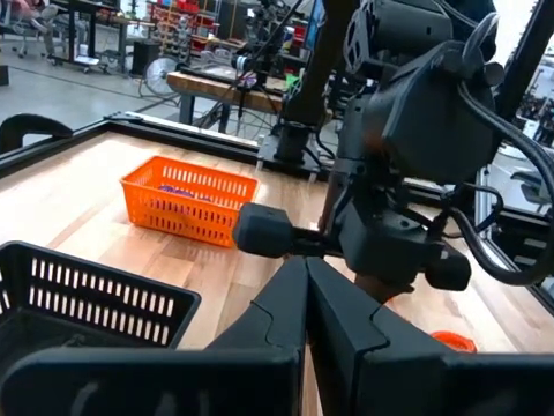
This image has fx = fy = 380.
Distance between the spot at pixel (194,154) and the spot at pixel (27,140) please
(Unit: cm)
27.8 cm

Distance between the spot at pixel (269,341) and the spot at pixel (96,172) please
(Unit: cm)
57.5 cm

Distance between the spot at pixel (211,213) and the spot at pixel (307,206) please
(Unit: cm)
24.1 cm

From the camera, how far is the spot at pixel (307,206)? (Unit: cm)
62.9 cm

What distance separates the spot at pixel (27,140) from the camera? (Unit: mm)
594 mm

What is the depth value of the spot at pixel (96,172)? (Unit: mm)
561 mm

